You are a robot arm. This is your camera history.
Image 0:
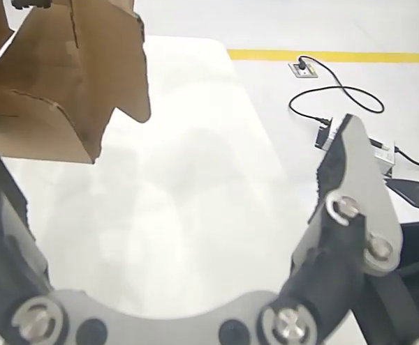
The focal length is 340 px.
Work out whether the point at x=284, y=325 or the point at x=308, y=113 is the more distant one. the point at x=308, y=113
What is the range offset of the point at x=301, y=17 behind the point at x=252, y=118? 61 inches
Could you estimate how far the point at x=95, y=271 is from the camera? 13 inches
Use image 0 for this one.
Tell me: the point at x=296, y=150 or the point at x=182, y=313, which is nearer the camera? the point at x=182, y=313
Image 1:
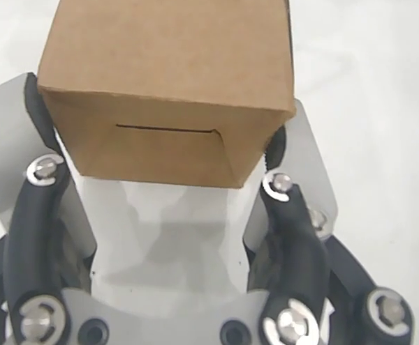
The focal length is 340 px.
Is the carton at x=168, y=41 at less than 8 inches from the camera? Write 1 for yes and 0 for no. 1
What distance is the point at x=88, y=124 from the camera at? 4 inches
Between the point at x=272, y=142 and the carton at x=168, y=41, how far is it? 2 inches
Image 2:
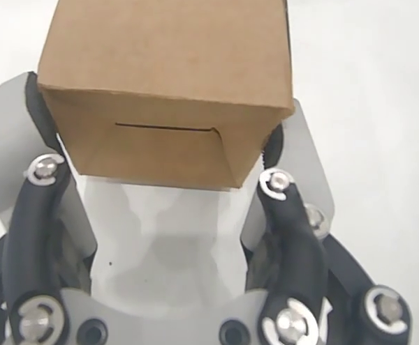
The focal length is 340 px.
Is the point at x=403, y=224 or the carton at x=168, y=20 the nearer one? the carton at x=168, y=20
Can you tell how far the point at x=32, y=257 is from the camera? 3 inches
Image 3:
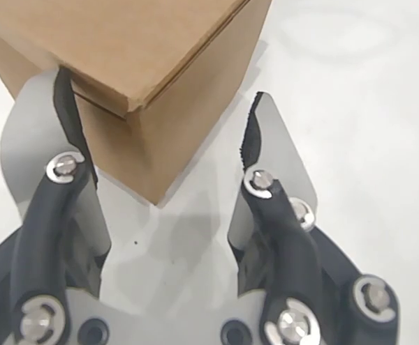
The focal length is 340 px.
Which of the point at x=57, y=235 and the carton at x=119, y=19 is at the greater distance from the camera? the carton at x=119, y=19
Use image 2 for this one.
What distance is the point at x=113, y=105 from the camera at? 4 inches
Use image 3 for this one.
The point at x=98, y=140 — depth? 5 inches
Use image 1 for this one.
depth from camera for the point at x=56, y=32 4 inches
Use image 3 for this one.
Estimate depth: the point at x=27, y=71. 4 inches
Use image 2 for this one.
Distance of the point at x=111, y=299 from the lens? 6 inches
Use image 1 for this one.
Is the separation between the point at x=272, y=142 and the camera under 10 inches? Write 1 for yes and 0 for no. 1
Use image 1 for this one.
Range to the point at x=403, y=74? 8 inches
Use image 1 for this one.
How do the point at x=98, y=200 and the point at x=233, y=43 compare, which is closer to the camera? the point at x=233, y=43
